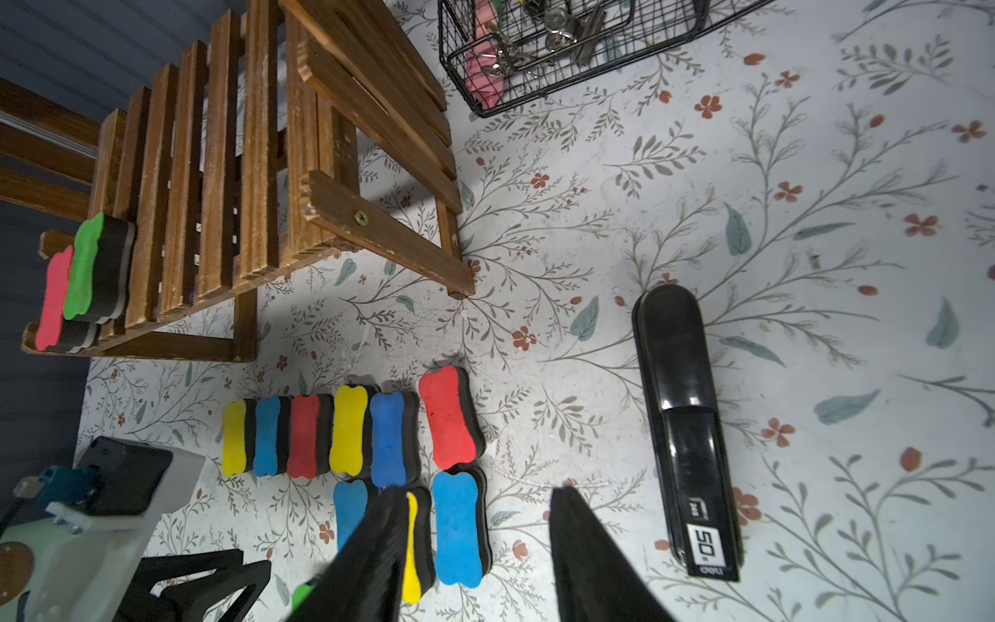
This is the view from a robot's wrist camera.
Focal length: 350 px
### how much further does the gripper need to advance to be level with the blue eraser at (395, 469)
~13.7 cm

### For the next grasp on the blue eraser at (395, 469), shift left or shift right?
left

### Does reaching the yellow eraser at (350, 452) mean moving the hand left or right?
left

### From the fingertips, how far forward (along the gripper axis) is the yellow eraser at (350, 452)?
~16.0 cm

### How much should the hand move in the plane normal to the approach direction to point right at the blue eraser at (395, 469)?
left: 7.2 cm; down: 15.3 cm

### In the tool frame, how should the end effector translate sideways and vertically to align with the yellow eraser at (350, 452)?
left: 11.8 cm; down: 16.1 cm

